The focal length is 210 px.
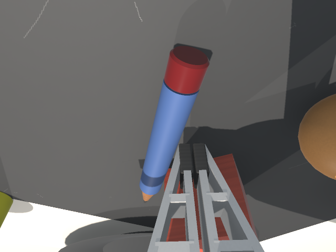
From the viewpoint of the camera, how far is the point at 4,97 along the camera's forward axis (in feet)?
0.328

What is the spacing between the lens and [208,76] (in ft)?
0.305

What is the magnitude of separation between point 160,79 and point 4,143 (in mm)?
101

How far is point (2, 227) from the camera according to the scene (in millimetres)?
226

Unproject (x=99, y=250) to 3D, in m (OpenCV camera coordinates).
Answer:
(-0.088, 0.159, 0.275)

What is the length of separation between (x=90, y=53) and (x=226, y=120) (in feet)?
0.238

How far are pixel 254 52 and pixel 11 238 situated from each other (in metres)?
0.320

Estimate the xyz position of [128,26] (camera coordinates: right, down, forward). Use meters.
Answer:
(-0.014, -0.036, 0.077)

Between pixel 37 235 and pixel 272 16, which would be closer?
pixel 272 16

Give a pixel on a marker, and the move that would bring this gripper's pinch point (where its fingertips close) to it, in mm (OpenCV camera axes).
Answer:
[172,114], offset (-10, -19, -24)

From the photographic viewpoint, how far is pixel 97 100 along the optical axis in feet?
0.334

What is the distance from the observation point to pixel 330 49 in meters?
0.085

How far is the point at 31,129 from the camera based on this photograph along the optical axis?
0.116 metres

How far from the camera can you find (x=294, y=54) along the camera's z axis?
0.086m

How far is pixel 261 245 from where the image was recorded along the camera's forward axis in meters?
0.289

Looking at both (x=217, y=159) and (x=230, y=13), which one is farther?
(x=217, y=159)

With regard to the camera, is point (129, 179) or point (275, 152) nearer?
point (275, 152)
